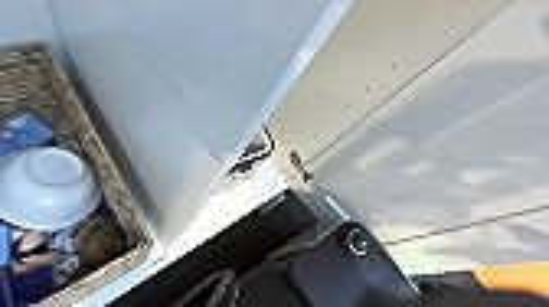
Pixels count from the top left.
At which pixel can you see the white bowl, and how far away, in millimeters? (44, 187), 536 mm
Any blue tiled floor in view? no
